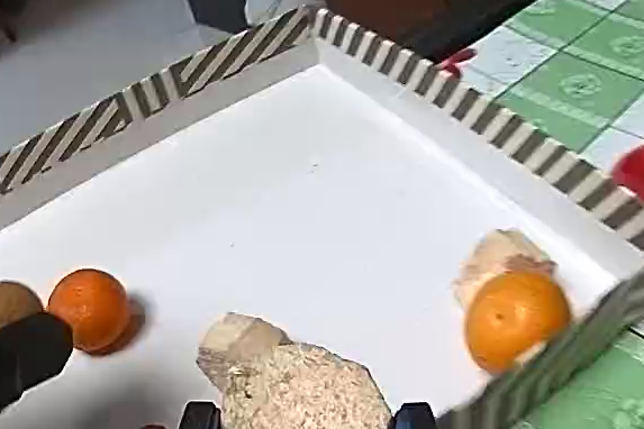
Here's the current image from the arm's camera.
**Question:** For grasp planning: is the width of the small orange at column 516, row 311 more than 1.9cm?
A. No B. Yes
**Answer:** B

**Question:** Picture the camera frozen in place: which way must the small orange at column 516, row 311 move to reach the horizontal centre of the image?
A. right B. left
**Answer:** B

